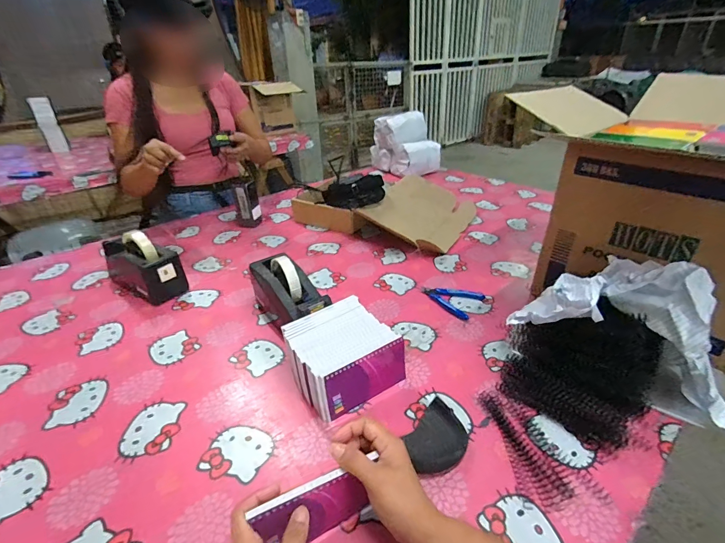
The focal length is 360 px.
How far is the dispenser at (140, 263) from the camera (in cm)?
76.9
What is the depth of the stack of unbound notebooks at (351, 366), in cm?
53.9
